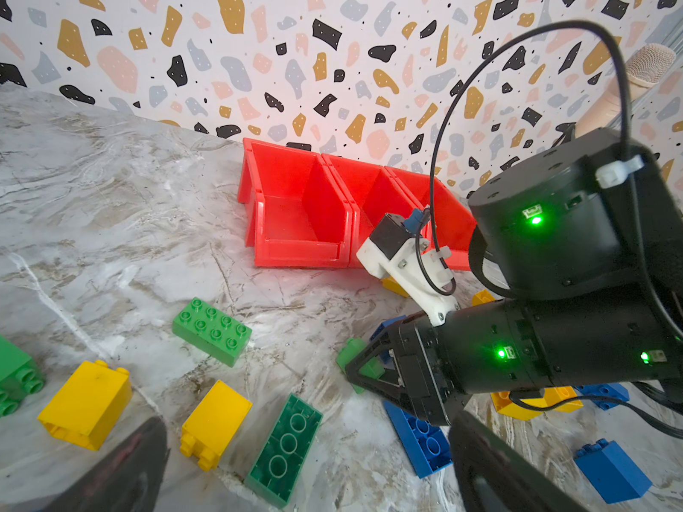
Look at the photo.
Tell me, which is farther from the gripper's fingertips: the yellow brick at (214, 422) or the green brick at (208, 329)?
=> green brick
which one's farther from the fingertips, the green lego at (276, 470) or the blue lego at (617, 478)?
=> blue lego
